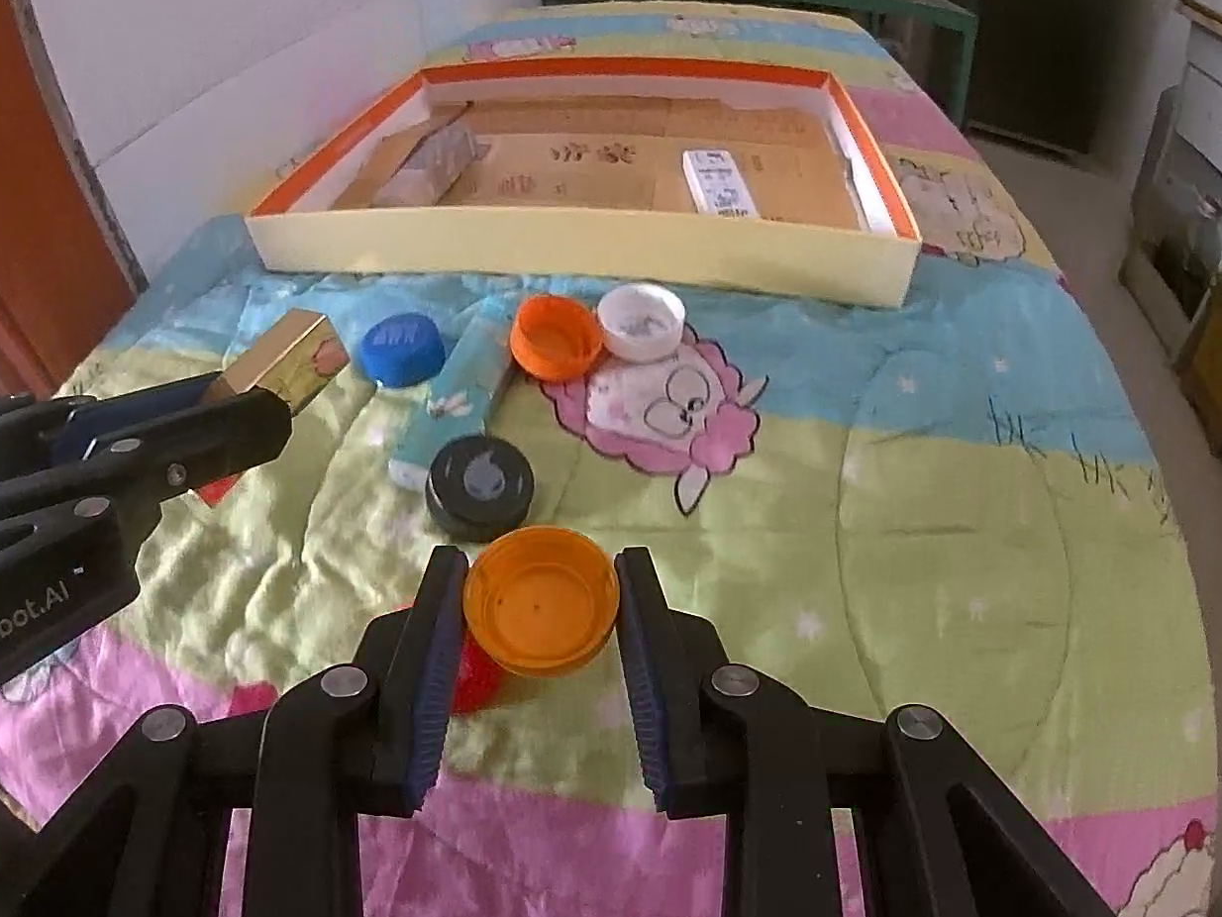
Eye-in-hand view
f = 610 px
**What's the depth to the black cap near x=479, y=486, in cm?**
Approximately 16.3 centimetres

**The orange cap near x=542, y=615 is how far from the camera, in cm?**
Approximately 11.2 centimetres

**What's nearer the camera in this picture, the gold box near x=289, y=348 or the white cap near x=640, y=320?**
The gold box

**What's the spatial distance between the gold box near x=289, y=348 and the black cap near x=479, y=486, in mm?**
Approximately 64 millimetres

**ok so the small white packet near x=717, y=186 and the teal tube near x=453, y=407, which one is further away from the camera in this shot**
The small white packet

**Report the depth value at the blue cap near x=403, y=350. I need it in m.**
Approximately 0.210 metres

